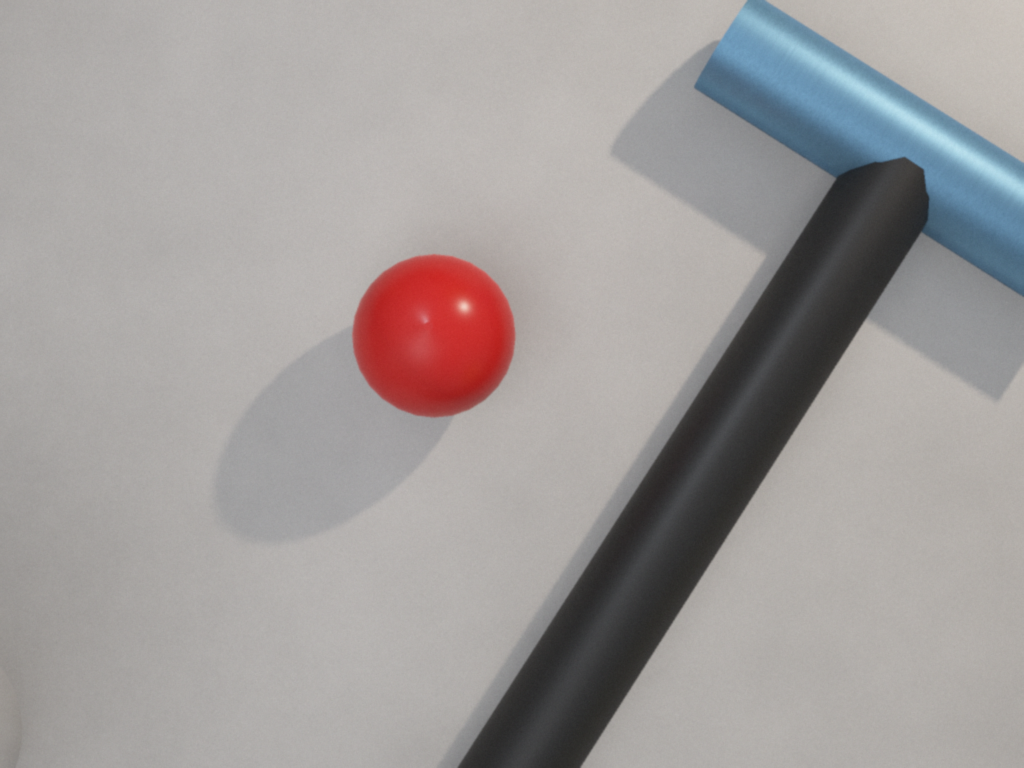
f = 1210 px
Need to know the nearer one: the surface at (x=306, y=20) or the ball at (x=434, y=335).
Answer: ball at (x=434, y=335)
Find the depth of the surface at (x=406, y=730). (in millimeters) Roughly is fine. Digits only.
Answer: 307
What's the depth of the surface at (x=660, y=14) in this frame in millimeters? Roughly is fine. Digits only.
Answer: 321
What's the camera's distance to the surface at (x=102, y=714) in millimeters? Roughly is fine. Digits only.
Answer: 307
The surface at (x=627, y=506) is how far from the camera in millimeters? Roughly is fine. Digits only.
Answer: 296
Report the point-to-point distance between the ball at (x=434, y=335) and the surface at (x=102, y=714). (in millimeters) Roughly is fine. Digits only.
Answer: 132
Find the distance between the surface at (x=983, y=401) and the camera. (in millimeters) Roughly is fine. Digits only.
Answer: 313
